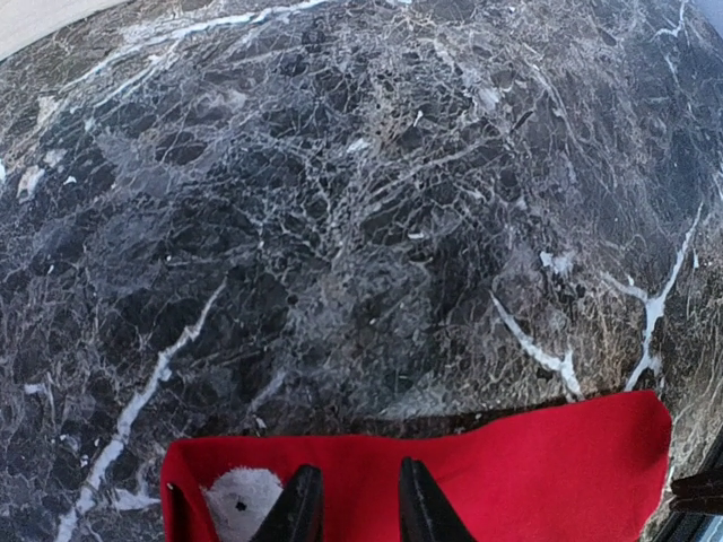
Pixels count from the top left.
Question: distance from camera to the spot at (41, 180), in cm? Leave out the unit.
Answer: 11.9

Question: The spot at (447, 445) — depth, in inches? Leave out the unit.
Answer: 4.8

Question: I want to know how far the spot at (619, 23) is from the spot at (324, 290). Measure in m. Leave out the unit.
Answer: 0.283

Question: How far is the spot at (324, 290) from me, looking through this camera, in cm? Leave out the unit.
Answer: 13.0

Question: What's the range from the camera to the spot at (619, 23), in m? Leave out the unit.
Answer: 0.193

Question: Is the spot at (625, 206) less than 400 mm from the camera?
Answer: yes

